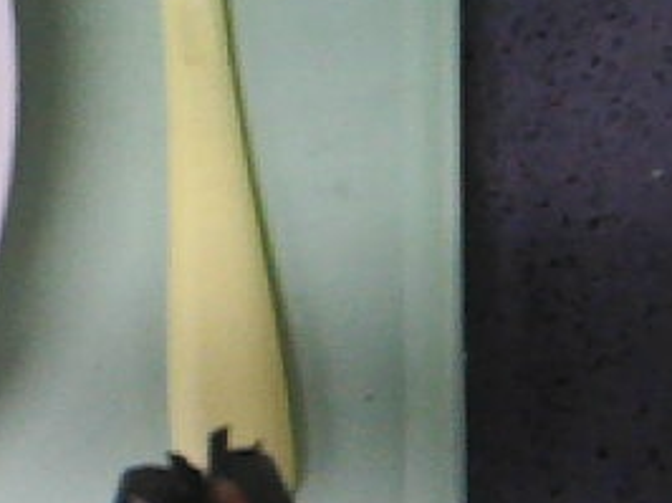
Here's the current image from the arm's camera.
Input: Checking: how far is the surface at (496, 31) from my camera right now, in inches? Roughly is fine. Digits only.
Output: 9
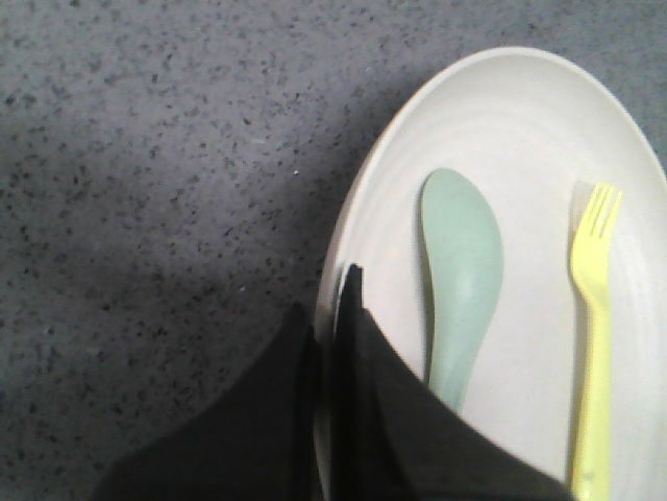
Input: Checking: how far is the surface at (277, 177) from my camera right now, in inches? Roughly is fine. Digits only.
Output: 7
